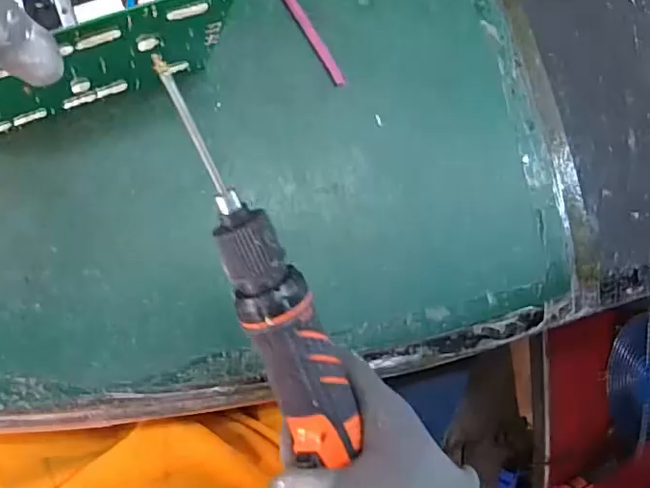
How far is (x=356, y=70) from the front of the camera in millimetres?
443

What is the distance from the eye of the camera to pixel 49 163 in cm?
38.0

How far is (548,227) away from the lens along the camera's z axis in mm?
472

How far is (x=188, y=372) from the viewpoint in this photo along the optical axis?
1.273 ft

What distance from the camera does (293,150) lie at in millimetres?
427

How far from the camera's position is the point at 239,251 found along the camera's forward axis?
11.52 inches

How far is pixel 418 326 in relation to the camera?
0.44 metres

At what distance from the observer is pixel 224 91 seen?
1.372ft

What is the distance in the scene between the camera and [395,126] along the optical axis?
0.45 metres
